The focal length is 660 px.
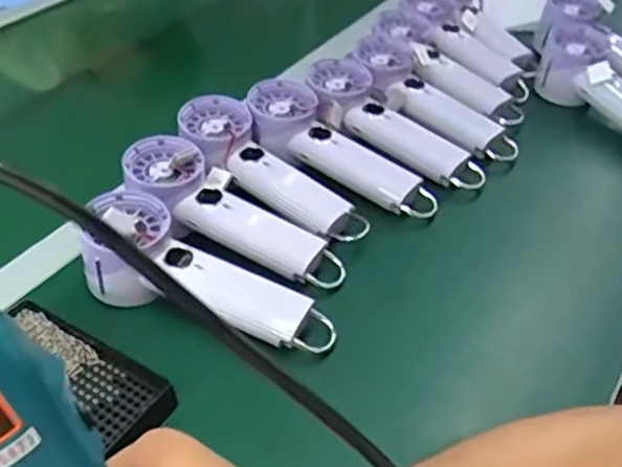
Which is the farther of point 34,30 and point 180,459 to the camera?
point 34,30

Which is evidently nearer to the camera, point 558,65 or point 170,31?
point 558,65

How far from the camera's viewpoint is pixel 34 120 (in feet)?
4.16

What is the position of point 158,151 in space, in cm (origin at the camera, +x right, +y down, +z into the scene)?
(-12.5, -6.7, 54.2)

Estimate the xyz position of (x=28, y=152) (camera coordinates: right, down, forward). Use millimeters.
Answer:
(-545, -157, 1275)

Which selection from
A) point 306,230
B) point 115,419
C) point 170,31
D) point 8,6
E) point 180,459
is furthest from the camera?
point 170,31

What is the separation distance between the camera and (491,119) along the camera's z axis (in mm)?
638

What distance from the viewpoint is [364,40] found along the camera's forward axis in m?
0.67

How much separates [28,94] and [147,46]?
243mm

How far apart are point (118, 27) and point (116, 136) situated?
26.4cm

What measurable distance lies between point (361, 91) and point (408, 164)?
0.09 meters

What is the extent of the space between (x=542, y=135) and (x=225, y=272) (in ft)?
1.17

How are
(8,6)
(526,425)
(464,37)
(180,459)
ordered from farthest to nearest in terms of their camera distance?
(8,6) → (464,37) → (526,425) → (180,459)

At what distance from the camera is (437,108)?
0.63 m

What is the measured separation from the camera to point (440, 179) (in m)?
0.59

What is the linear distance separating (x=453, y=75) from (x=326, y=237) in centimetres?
26.4

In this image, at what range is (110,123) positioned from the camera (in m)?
1.34

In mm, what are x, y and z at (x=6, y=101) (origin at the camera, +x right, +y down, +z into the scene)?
(-567, -247, 1230)

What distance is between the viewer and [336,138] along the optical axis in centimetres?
58.6

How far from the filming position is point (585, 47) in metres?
0.68

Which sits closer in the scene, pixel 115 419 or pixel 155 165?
pixel 115 419

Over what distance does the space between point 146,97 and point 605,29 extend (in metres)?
0.91

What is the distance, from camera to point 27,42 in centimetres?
141.9
